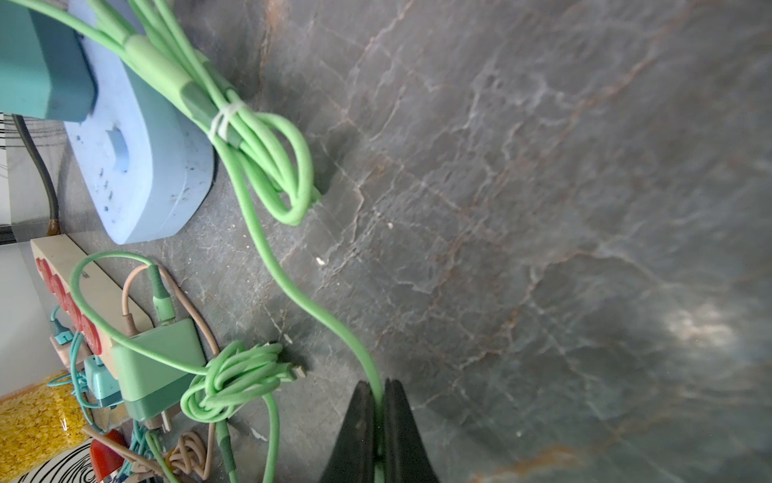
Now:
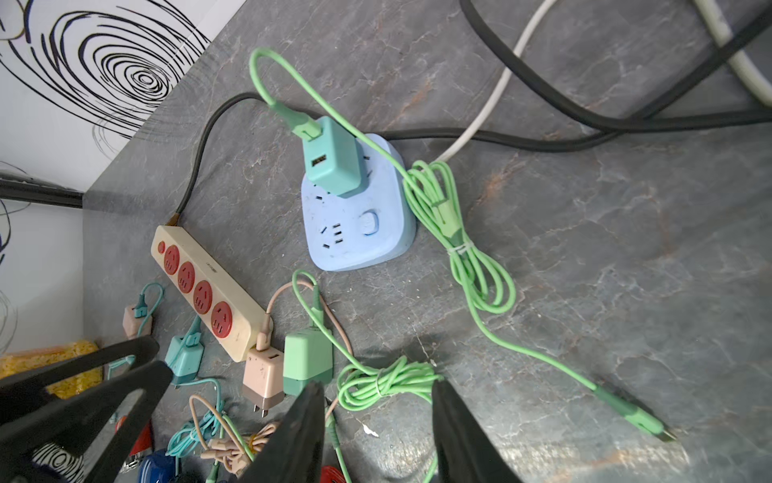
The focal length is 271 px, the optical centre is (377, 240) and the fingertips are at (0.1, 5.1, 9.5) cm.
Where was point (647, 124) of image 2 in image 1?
out of view
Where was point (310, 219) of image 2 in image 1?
[85, 175]
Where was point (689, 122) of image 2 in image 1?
out of view
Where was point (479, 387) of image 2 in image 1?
[343, 364]
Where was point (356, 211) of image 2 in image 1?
[103, 136]
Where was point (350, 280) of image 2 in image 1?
[186, 247]
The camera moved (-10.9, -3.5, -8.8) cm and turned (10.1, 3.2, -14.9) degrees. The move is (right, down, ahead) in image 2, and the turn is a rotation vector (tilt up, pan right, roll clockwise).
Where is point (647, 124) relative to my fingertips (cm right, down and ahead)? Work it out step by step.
Match in image 1: out of view, so can't triangulate
Estimated depth ≈ 14.9 cm
Right of the camera ≈ 14.9 cm
Down from the camera ≈ -5.9 cm
From the fingertips = (right, down, depth) - fingertips = (14.9, -5.9, 14.9) - (0.1, 5.1, 9.5) = (14.8, -11.0, 5.4) cm
Between the fingers? no
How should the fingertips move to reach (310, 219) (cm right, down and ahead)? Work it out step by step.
Match in image 1: (85, 175)
Lens distortion: small
Corrected for the turn = (85, 175) rotated by (-10.1, -3.2, 14.9) degrees = (88, 146)
Shift in x = 88 - 310 = -222 px
Pixels from centre = 88 - 377 = -289 px
Depth = (focal length * move right - pixels from centre * move ahead) / shift = (271 * (-10.9) - (-289) * (-8.8)) / (-222) = (-2953.9 - 2543.2) / (-222) = -5497.1 / (-222) = 24.8 cm
Right of the camera = (x - centre x) * depth / focal length = (310 - 377) * 24.8 / 271 = -6.1 cm
Down from the camera = (y - centre y) * depth / focal length = (219 - 240) * 24.8 / 271 = -1.9 cm
From the fingertips = (right, down, depth) - fingertips = (-6.1, -1.9, 24.8) - (0.1, 5.1, 9.5) = (-6.2, -7.0, 15.3) cm
Between the fingers? no
